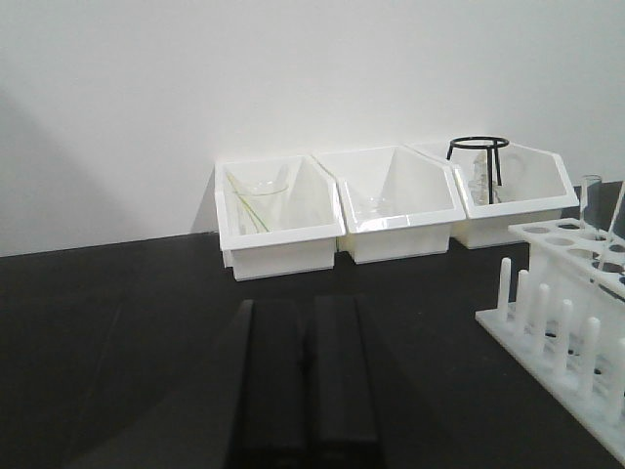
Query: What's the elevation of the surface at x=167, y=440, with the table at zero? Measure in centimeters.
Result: 22.4 cm.
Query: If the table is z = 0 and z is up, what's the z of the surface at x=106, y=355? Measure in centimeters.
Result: 0.0 cm.
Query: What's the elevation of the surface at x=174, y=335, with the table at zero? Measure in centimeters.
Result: 0.0 cm.
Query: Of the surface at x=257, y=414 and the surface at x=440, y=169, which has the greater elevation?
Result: The surface at x=257, y=414.
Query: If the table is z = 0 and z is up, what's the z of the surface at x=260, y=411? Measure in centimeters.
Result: 21.7 cm.
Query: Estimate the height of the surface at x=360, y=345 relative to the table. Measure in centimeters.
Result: 21.7 cm.
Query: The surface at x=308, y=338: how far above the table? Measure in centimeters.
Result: 21.8 cm.
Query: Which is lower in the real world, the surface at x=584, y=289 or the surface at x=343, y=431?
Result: The surface at x=584, y=289.
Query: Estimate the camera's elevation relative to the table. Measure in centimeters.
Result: 27.2 cm.
